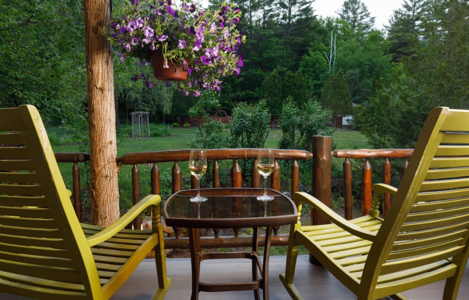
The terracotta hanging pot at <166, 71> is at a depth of 2.78 m.
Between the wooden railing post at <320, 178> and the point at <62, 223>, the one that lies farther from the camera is the wooden railing post at <320, 178>.
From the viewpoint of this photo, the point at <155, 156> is 3.14 m away.
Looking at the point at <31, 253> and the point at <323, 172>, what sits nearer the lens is the point at <31, 253>.
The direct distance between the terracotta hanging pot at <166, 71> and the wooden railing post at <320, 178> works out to 1.37 m.
